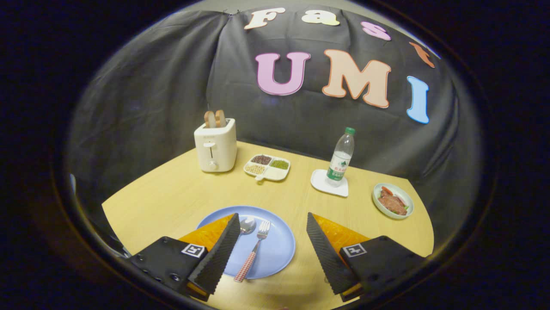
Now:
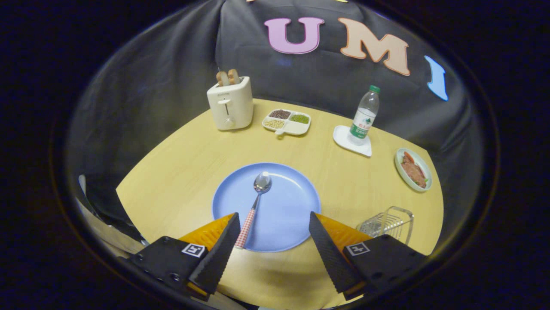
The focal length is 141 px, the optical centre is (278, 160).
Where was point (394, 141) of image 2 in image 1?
[372, 178]
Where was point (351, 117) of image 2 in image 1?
[328, 160]
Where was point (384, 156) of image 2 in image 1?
[361, 193]
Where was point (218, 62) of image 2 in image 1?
[208, 98]
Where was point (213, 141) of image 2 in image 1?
[197, 180]
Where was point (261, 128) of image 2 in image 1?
[242, 173]
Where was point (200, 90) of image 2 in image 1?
[189, 125]
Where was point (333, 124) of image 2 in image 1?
[311, 168]
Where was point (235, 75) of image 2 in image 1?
[222, 116]
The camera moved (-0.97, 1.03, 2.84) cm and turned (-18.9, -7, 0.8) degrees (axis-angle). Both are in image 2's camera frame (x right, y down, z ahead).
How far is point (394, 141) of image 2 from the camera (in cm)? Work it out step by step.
Match in image 1: (372, 178)
Lens distortion: too large to triangulate
Depth by eye ~ 45.4 cm
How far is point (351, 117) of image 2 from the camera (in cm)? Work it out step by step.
Match in image 1: (328, 160)
Lens distortion: too large to triangulate
Depth by eye ~ 60.3 cm
